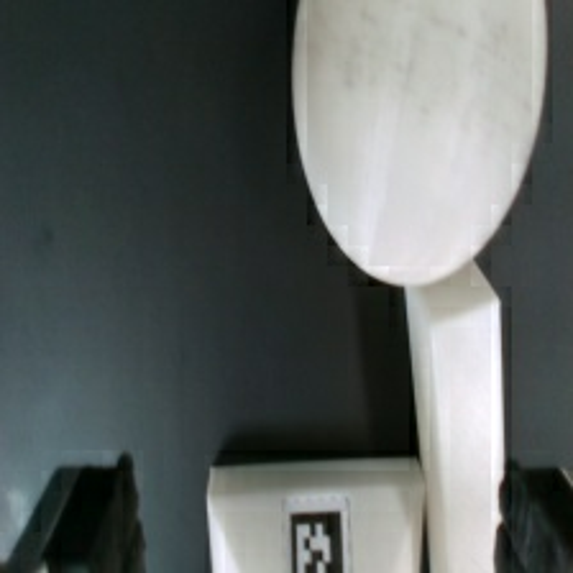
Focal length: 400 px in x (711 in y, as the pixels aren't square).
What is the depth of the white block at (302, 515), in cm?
15.9
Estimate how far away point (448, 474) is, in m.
0.133
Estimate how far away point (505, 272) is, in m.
0.150
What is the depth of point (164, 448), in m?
0.165
